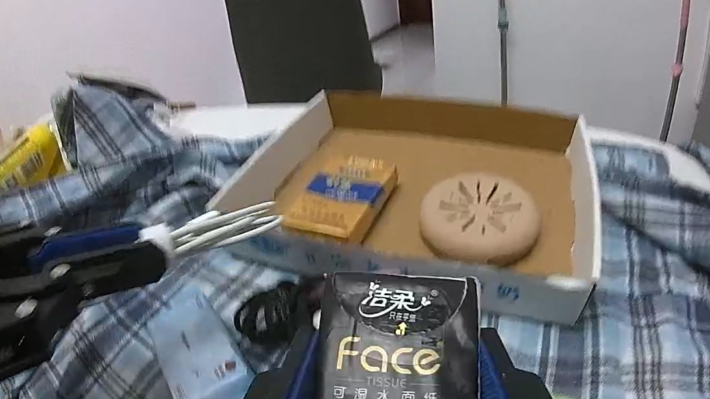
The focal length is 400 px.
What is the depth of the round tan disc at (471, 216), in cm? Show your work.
True size ≈ 8.0 cm
Endpoints: (420, 210), (540, 224)
Size in the image = √((540 − 420)² + (224 − 210)²) = 121 px
Depth = focal length × true size ÷ size in the image = 400 × 8.0 ÷ 121 = 26.4 cm
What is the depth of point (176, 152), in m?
0.310
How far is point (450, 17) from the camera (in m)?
1.203
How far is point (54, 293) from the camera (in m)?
0.099
